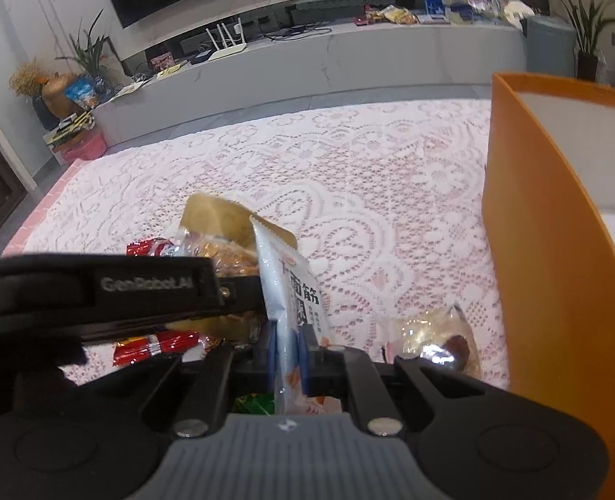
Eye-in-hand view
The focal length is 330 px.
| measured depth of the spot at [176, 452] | 4.6 cm |
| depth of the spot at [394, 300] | 20.3 cm |
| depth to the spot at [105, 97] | 161.2 cm |
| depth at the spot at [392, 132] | 34.0 cm |
